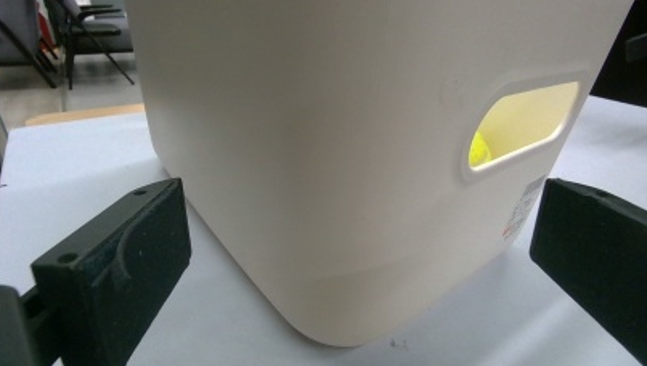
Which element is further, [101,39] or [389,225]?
[101,39]

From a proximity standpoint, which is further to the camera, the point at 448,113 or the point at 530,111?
the point at 530,111

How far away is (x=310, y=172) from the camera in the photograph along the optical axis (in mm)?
102

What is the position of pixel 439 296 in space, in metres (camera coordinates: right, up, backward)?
(0.061, -0.060, -0.183)

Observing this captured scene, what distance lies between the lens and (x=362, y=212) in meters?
0.104

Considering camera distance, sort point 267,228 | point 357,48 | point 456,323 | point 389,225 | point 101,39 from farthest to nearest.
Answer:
point 101,39 > point 456,323 > point 267,228 > point 389,225 > point 357,48

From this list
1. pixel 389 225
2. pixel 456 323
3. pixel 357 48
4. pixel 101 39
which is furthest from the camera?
pixel 101 39

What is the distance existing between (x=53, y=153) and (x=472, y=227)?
323 millimetres

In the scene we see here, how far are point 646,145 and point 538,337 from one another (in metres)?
0.422

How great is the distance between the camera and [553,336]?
0.582 ft

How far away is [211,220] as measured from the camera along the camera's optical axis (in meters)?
0.202

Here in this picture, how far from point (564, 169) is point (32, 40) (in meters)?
2.525

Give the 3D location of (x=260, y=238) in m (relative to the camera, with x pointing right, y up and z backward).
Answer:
(-0.026, -0.023, -0.142)

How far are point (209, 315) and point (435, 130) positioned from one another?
14.2cm

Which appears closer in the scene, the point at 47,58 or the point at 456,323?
the point at 456,323

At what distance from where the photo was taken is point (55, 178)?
25.4 centimetres

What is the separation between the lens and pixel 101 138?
1.032 ft

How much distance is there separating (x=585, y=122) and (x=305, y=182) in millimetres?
569

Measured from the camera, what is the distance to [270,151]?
0.363 feet

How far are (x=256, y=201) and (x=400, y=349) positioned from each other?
0.328ft

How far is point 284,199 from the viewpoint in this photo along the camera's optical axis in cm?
11.5

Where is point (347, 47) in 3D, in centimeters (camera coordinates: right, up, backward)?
(0.5, 3.1, -8.0)

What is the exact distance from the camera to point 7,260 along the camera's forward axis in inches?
7.33
